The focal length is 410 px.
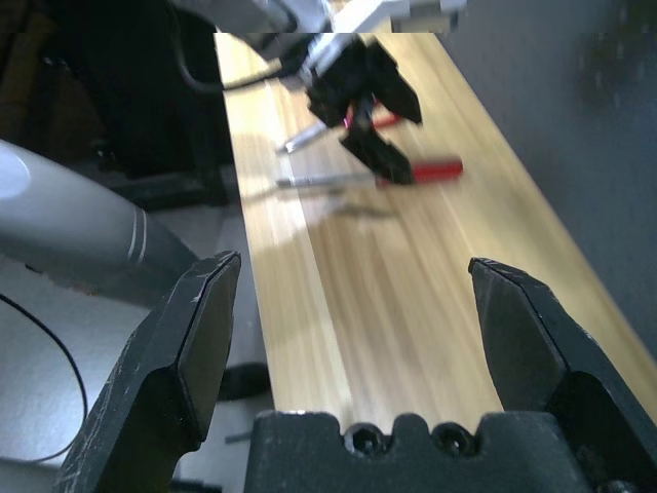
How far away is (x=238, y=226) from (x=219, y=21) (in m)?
0.84

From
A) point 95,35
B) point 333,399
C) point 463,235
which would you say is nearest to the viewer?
point 333,399

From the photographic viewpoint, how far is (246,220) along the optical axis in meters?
0.36

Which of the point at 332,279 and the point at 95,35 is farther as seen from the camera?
the point at 95,35

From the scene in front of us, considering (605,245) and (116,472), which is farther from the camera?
(605,245)

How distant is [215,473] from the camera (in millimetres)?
768

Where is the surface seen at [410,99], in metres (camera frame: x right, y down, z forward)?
(0.072, -0.118, 0.327)

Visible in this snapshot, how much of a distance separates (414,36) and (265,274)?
406 mm

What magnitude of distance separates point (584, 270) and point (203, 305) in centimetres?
36.8

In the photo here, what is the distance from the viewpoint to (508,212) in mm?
387

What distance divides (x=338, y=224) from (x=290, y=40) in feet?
0.51

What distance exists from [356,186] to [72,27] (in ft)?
2.33

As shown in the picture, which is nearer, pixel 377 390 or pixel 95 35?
pixel 377 390

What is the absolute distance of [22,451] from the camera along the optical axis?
82.1 cm

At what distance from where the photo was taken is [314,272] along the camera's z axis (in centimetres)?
34.2

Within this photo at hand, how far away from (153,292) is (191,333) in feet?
1.28

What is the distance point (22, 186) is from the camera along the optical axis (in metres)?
0.32

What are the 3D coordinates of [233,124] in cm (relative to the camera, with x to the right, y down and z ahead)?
(-9.3, -12.9, 43.4)

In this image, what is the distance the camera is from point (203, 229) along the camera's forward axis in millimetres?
1077

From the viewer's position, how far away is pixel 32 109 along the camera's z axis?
1.23m

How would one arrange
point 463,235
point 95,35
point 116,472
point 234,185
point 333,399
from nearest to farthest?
point 116,472 < point 333,399 < point 463,235 < point 95,35 < point 234,185

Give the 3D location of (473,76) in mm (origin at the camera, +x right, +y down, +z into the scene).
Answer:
(182, -201, 478)

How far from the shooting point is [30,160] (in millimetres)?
339
